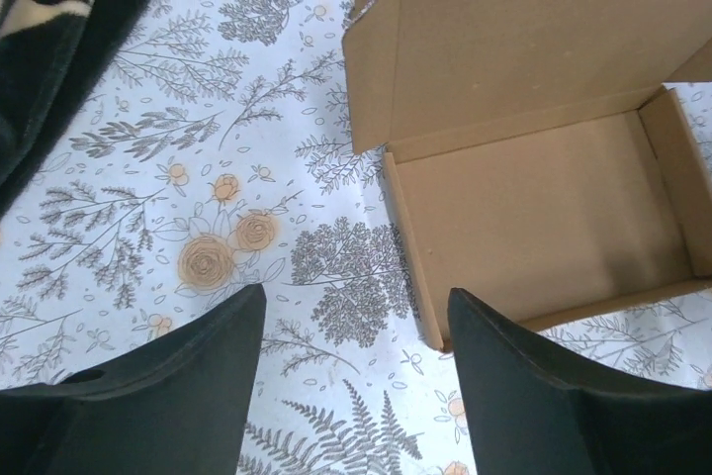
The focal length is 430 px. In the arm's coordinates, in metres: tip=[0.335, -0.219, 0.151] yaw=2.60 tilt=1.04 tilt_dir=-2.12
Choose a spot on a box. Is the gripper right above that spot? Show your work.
Box: at (556, 207)
Spot straight below the gripper: (359, 305)
Gap right in the image ≈ 0.140 m
Gap up in the image ≈ 0.069 m
Image right, in the arm's axes = (cos(yaw), sin(yaw)) = (cos(2.60), sin(2.60)) = (-0.857, 0.516)
Image up, in the arm's axes = (-sin(yaw), cos(yaw)) = (-0.516, -0.857)
Move = gap right * image right + gap up * image up = 0.140 * (-0.857, 0.516) + 0.069 * (-0.516, -0.857) = (-0.156, 0.013) m
Target = tip + move = (0.335, -0.219) + (-0.156, 0.013) = (0.179, -0.206) m
Length of the move = sqrt((-0.156)^2 + 0.013^2) = 0.157 m
Lined up (within 0.02 m)? 0.157 >= 0.02, so no
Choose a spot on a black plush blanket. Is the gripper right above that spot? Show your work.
Black plush blanket: at (29, 48)
Spot straight below the gripper: (359, 305)
Gap right in the image ≈ -0.232 m
Gap up in the image ≈ 0.178 m
Image right, in the arm's axes = (cos(yaw), sin(yaw)) = (cos(2.60), sin(2.60)) = (-0.857, 0.516)
Image up, in the arm's axes = (-sin(yaw), cos(yaw)) = (-0.516, -0.857)
Move = gap right * image right + gap up * image up = -0.232 * (-0.857, 0.516) + 0.178 * (-0.516, -0.857) = (0.107, -0.272) m
Target = tip + move = (0.335, -0.219) + (0.107, -0.272) = (0.442, -0.491) m
Length of the move = sqrt(0.107^2 + (-0.272)^2) = 0.292 m
Lined up (within 0.02 m)? 0.292 >= 0.02, so no
